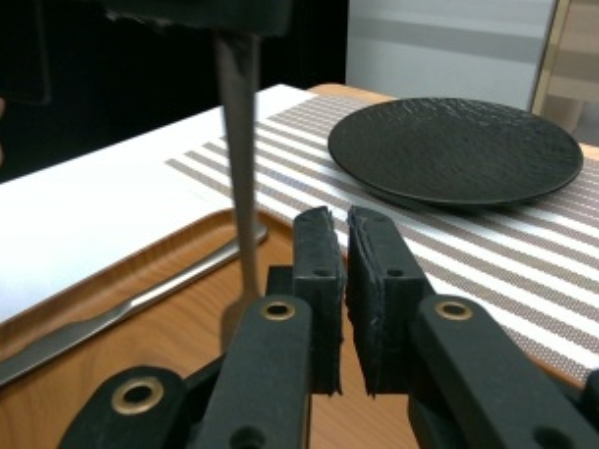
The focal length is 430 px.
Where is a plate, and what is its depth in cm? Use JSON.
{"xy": [442, 151], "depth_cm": 38.4}
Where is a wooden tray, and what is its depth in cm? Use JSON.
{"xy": [171, 338], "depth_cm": 23.2}
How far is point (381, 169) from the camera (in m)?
0.358
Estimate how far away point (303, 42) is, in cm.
138.0
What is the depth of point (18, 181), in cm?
39.9
